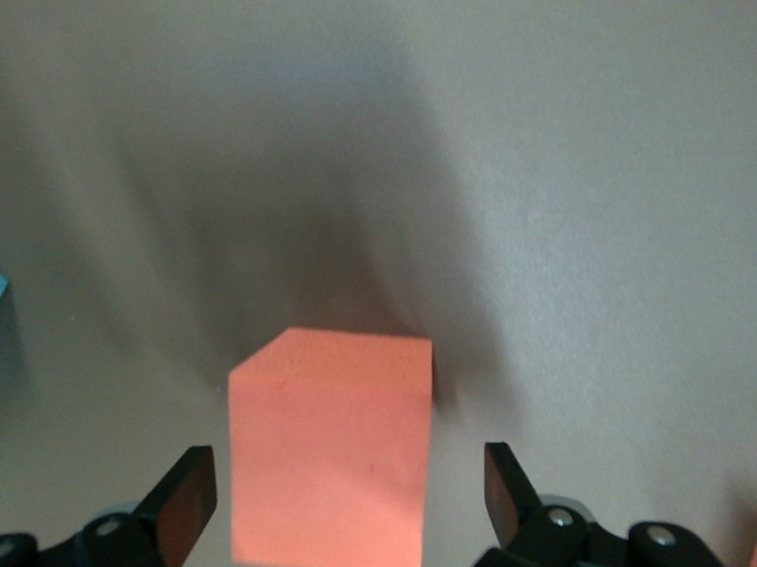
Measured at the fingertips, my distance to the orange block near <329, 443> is 4.0 cm.
